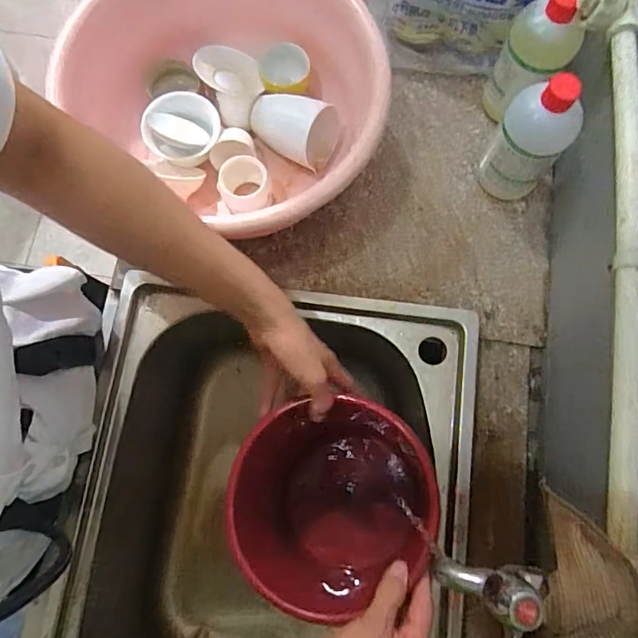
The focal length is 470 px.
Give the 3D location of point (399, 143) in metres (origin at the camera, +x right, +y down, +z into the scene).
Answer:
(0.100, -0.217, 0.585)

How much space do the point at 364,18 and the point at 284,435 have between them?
0.479m

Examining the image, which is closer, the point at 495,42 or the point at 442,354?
the point at 442,354

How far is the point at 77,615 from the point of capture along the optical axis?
1.532 ft

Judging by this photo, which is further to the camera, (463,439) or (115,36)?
(115,36)

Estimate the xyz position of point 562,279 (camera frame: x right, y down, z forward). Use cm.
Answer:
(27.9, -4.5, 53.4)

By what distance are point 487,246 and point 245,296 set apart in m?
0.309

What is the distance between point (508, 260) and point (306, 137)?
272mm

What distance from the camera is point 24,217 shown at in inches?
26.29

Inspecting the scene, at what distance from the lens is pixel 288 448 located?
60.0 cm

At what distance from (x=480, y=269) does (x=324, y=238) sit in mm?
185

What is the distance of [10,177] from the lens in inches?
12.92

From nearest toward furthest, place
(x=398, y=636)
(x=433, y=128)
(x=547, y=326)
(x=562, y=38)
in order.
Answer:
(x=398, y=636)
(x=562, y=38)
(x=547, y=326)
(x=433, y=128)

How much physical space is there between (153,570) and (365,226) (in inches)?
18.40

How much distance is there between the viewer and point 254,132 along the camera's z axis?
57.2cm

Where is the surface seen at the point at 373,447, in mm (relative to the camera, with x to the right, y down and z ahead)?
(68, 160, 585)

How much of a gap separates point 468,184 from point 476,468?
0.330 meters

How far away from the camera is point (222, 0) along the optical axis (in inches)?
21.74

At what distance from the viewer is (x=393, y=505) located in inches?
21.75

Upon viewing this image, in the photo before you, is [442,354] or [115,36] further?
[115,36]

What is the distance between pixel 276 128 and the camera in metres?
0.558

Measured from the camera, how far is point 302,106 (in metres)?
0.531

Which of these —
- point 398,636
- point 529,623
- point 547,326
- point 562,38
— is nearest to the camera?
point 529,623
